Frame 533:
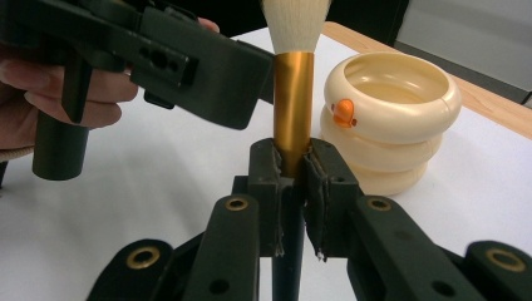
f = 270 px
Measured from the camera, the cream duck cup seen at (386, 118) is 19 centimetres away.
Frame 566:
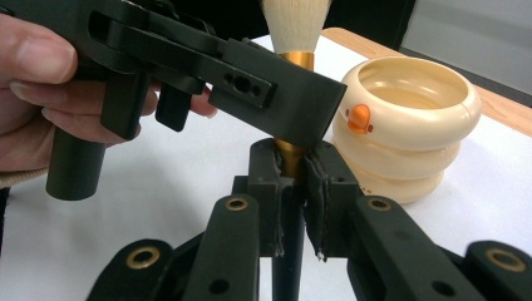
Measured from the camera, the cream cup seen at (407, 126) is 18 centimetres away.
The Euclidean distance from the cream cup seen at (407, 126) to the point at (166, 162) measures 23 centimetres.
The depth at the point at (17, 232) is 24 centimetres.
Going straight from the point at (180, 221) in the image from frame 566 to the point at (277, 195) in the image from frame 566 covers 19 centimetres.
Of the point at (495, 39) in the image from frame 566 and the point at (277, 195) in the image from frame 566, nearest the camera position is the point at (277, 195) in the image from frame 566.
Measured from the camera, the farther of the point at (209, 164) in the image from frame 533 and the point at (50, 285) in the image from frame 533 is the point at (209, 164) in the image from frame 533.
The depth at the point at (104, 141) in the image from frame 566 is 14 centimetres.
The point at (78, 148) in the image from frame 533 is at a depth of 15 centimetres.
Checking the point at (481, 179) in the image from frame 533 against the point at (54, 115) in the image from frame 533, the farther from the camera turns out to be the point at (481, 179) in the image from frame 533.
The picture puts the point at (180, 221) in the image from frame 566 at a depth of 24 centimetres.
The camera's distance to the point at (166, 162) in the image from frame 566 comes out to 29 centimetres.
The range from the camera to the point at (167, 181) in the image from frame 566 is 27 centimetres.
